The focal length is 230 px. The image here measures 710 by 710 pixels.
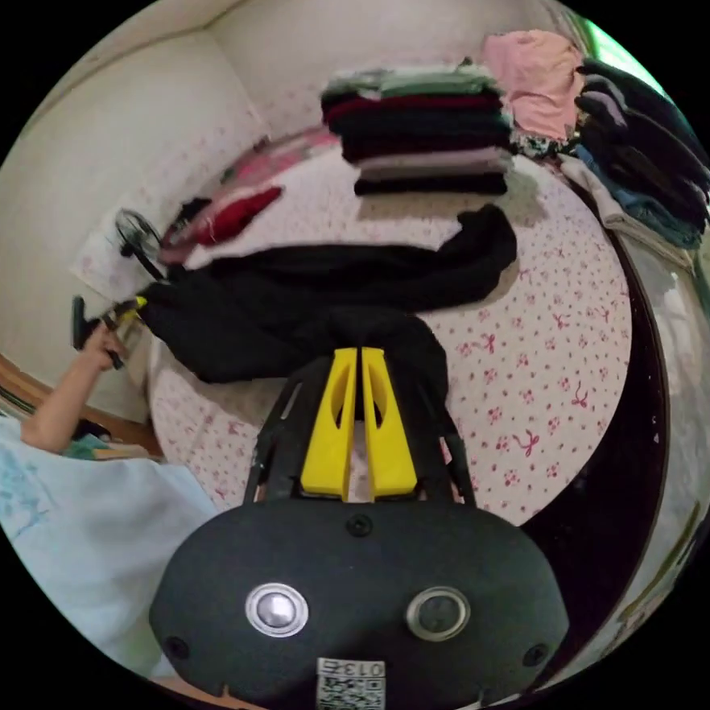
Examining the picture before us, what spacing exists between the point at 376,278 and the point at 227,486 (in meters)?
0.39

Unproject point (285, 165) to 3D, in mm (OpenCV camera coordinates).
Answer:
(-444, -1197, 1096)

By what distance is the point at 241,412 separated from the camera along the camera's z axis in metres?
0.32

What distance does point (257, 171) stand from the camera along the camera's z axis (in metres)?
1.28

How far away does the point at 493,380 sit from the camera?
0.764 feet

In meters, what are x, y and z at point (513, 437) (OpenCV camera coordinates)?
(0.172, 0.090, 0.200)

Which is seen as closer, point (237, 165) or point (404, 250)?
point (404, 250)

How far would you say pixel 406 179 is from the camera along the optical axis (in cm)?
39.9

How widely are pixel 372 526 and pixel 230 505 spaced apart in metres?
0.35

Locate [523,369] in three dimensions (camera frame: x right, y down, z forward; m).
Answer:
(0.199, 0.018, 0.224)

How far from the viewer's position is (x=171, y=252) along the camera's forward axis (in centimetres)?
132.0

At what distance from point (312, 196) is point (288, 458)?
2.317 feet

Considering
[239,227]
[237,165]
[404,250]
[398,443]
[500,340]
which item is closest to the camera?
[398,443]

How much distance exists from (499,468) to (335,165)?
932mm

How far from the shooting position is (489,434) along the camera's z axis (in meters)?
0.21

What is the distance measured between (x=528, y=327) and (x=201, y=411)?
0.54 metres

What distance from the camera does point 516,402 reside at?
0.21m

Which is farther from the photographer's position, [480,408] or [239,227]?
[239,227]

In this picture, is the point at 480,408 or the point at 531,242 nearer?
the point at 480,408

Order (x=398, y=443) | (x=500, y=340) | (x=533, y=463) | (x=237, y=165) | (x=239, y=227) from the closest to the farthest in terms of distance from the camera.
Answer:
(x=398, y=443), (x=533, y=463), (x=500, y=340), (x=239, y=227), (x=237, y=165)

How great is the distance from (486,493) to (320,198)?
0.71m

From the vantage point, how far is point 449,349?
0.27 meters

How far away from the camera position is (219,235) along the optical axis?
60.6 cm
